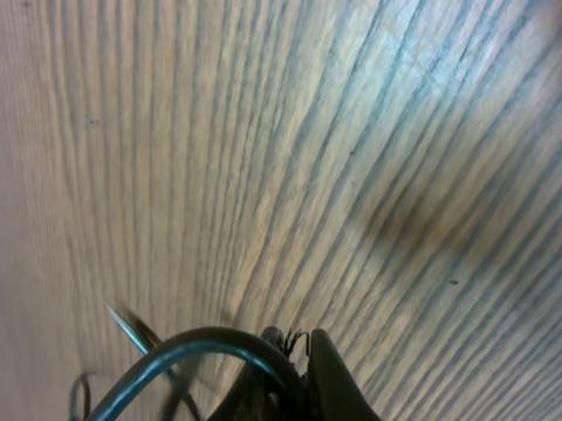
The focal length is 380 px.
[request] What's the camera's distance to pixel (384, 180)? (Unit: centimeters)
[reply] Estimated at 12.2 centimeters.
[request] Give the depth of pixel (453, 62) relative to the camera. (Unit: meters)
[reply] Around 0.099 meters.
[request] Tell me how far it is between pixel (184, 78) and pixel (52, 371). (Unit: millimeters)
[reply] Roughly 313 millimeters.
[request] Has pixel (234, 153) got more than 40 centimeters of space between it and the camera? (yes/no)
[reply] No.
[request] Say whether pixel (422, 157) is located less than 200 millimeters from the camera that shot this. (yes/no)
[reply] Yes.
